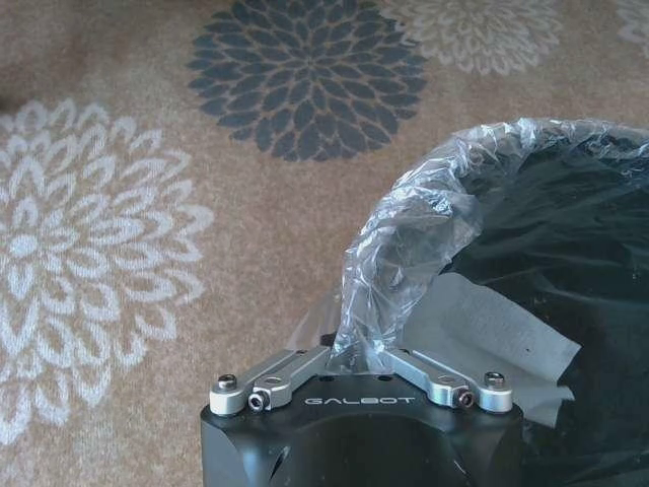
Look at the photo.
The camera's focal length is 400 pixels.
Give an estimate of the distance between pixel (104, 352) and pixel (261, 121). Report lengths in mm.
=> 367 mm
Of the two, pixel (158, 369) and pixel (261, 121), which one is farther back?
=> Pixel (261, 121)
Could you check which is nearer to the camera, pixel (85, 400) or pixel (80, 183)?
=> Pixel (85, 400)
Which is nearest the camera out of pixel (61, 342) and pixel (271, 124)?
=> Pixel (61, 342)
